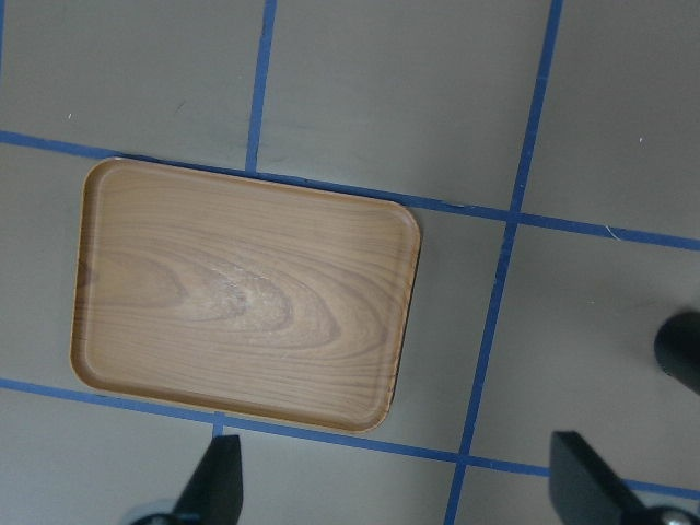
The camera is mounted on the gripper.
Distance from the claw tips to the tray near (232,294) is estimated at 344mm.
